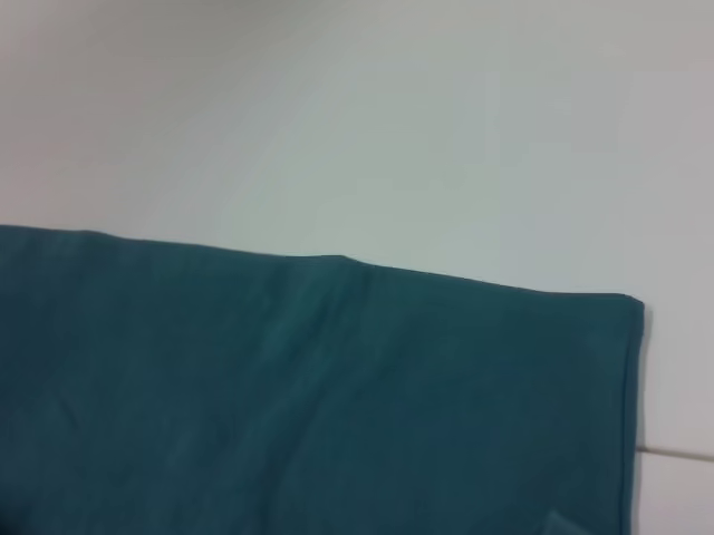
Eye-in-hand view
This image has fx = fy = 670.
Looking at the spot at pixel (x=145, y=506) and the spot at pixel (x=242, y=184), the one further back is the spot at pixel (x=242, y=184).
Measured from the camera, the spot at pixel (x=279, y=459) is 34.1 centimeters away.
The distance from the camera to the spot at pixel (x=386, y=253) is 45.8 centimeters.
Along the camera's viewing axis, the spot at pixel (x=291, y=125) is 59.8 centimeters out.
